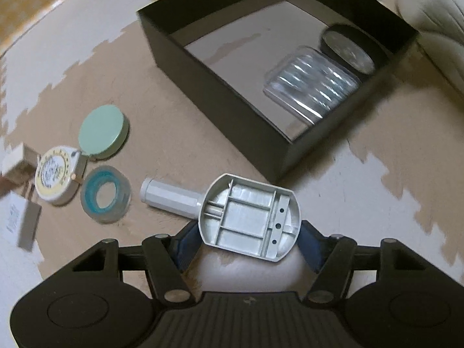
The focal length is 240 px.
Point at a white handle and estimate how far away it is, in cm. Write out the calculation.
Position in the image: (178, 200)
Endpoints: (167, 211), (174, 186)
Size in the image = sqrt((174 - 167)**2 + (211 - 186)**2) = 26 px
True size ~ 1.8 cm
Distance from the camera = focal length * true size / size in the image = 240 * 1.8 / 26 = 16.6 cm
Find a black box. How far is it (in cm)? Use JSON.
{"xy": [174, 21], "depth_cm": 19.3}
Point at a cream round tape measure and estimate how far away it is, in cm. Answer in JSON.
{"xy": [60, 169], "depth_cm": 16.1}
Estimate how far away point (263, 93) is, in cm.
20.5
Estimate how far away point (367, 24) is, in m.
0.204
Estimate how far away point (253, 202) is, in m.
0.137
